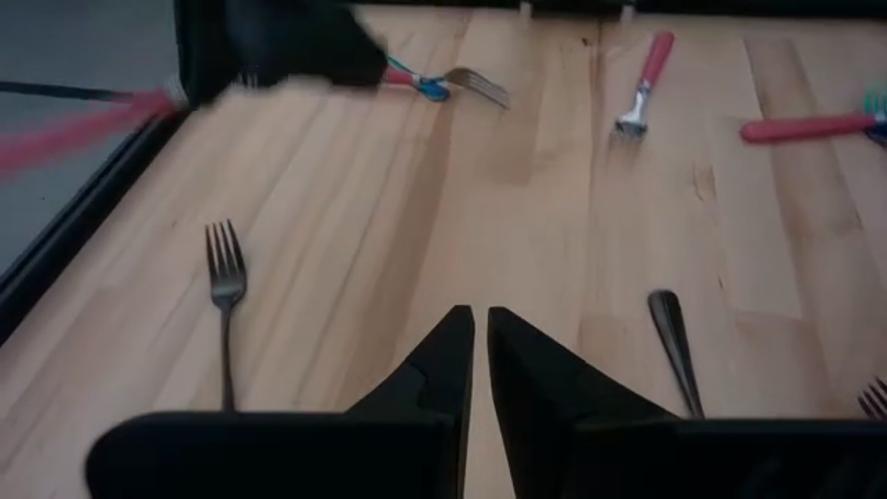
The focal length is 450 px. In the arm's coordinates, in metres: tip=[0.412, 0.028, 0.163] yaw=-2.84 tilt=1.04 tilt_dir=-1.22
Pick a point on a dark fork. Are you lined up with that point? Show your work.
Dark fork: pixel (223, 247)
Spot straight below the gripper: (490, 488)
Gap right in the picture: about -0.193 m
Gap up in the picture: about 0.165 m
Picture right, in the arm's axes = (cos(yaw), sin(yaw)) = (cos(-2.84), sin(-2.84)) = (-0.955, -0.297)
Picture up, in the arm's axes = (-sin(yaw), cos(yaw)) = (0.297, -0.955)
Move = gap right * picture right + gap up * picture up = -0.193 * (-0.955, -0.297) + 0.165 * (0.297, -0.955) = (0.233, -0.100) m
Goal = tip + move = (0.412, 0.028) + (0.233, -0.100) = (0.645, -0.072) m
Length of the move = sqrt(0.233^2 + (-0.100)^2) = 0.254 m
Lined up (within 0.02 m)? 0.254 >= 0.02, so no
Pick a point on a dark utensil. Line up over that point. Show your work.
Dark utensil: pixel (663, 302)
Spot straight below the gripper: (490, 488)
Gap right in the picture: about 0.117 m
Gap up in the picture: about 0.104 m
Picture right, in the arm's axes = (cos(yaw), sin(yaw)) = (cos(-2.84), sin(-2.84)) = (-0.955, -0.297)
Picture up, in the arm's axes = (-sin(yaw), cos(yaw)) = (0.297, -0.955)
Move = gap right * picture right + gap up * picture up = 0.117 * (-0.955, -0.297) + 0.104 * (0.297, -0.955) = (-0.081, -0.134) m
Goal = tip + move = (0.412, 0.028) + (-0.081, -0.134) = (0.331, -0.106) m
Length of the move = sqrt((-0.081)^2 + (-0.134)^2) = 0.157 m
Lined up to begin with (within 0.02 m)? 0.157 >= 0.02, so no
